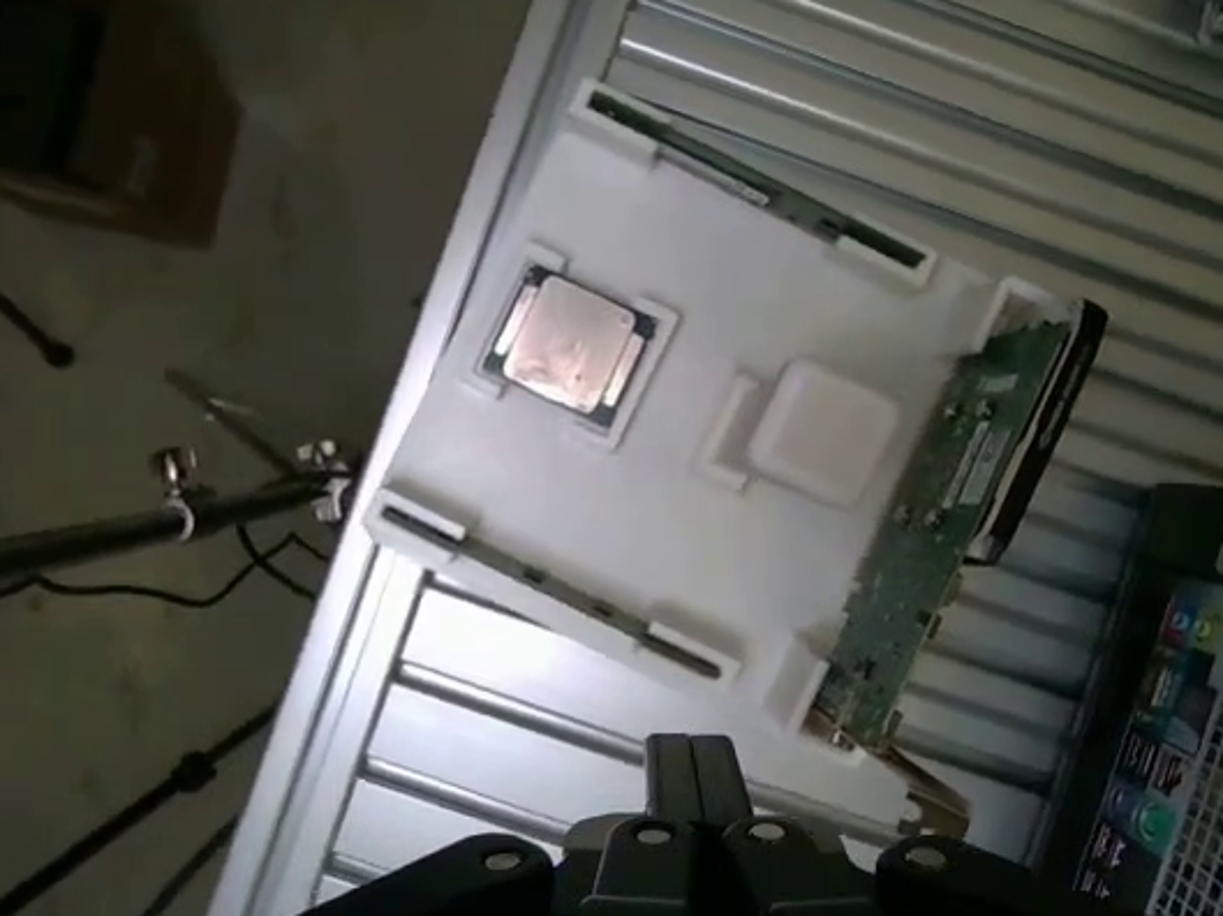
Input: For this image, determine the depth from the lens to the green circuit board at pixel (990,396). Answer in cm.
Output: It's about 30.3 centimetres away.
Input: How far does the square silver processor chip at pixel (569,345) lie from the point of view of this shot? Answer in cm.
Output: Somewhere near 33.5 centimetres.
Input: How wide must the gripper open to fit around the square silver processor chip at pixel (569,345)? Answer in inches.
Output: It's about 1.9 inches across.
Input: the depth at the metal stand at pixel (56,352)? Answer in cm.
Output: About 119.8 centimetres from the camera.
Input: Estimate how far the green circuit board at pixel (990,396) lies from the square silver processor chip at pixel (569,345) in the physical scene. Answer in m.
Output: 0.147 metres or so.
